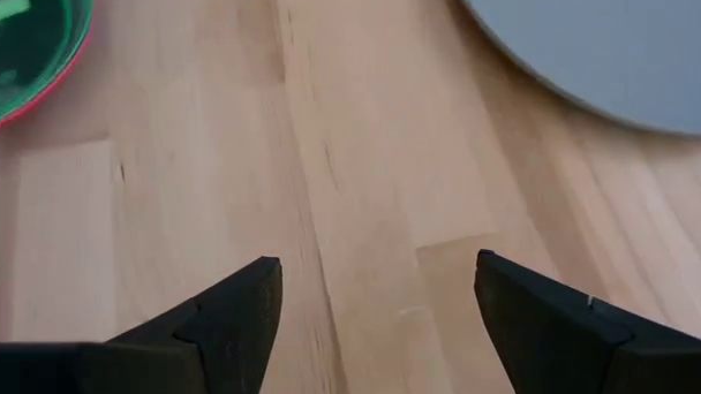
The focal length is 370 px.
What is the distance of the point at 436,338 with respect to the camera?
0.170 meters

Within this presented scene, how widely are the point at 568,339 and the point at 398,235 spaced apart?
117 millimetres

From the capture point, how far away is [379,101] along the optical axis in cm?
20.9

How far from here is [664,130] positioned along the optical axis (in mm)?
208

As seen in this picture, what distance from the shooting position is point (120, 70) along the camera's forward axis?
19.7 cm

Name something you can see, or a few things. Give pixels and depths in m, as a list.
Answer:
- large grey plate [607,48]: 0.243 m

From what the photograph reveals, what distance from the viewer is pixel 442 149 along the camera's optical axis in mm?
204

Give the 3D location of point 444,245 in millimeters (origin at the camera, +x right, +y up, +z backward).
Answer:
(46, -24, -185)

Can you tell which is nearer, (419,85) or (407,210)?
(407,210)

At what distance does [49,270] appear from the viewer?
0.526 ft

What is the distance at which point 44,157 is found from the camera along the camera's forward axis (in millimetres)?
176

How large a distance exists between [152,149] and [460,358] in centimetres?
17.7

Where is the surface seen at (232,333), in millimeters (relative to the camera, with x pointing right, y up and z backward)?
(-22, -25, -69)

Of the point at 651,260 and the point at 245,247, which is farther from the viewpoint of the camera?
the point at 651,260

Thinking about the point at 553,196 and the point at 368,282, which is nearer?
the point at 368,282

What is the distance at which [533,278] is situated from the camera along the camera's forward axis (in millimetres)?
87

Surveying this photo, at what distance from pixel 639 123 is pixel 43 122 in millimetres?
313

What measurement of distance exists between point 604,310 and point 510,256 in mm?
122
